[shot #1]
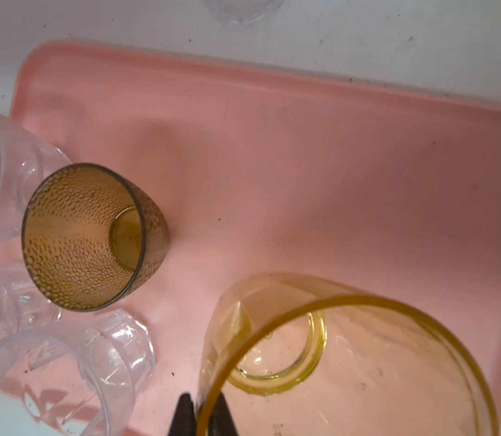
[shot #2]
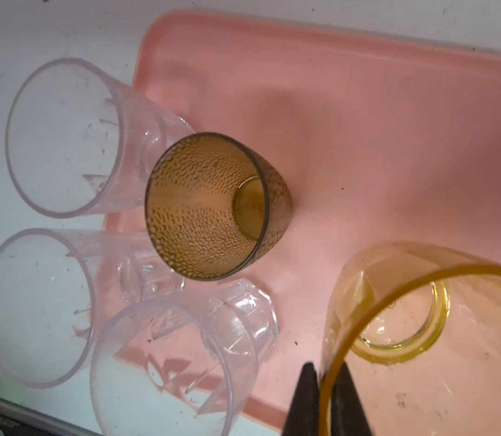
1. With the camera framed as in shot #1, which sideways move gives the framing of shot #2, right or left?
left
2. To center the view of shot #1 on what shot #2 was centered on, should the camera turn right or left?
left
